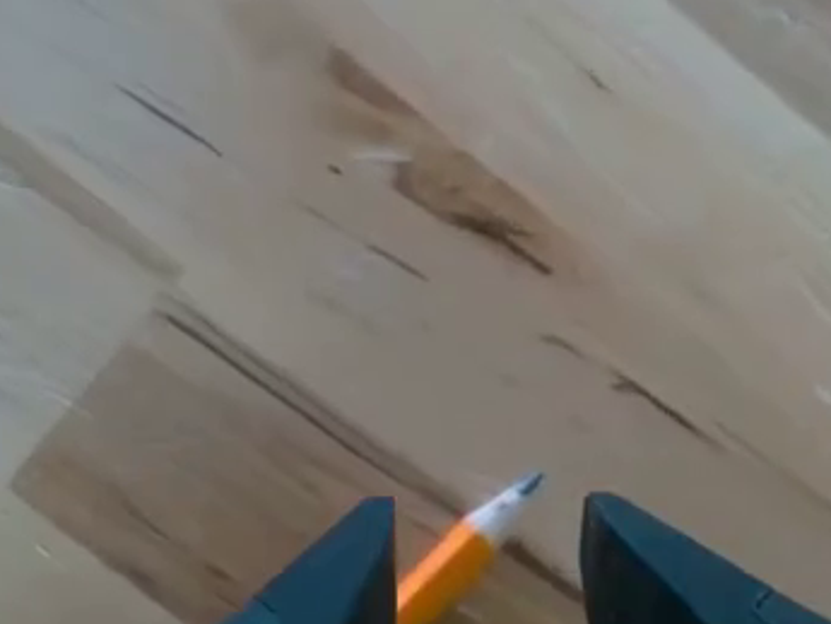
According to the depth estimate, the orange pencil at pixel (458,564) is 5 inches from the camera.
